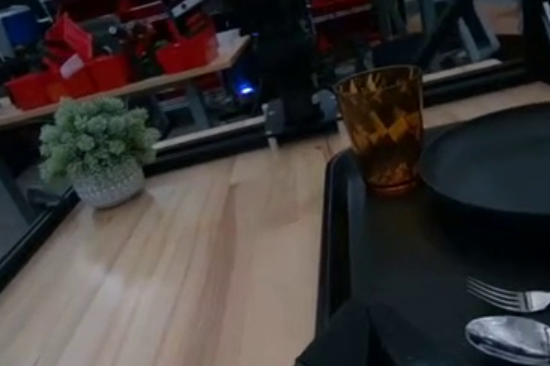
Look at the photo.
Using clock directions with 12 straight ahead, is the cup nearer 9 o'clock or 3 o'clock for someone in front of the camera facing it? -> 9 o'clock
Is the cup closer to the image's right edge than to its left edge? -> yes
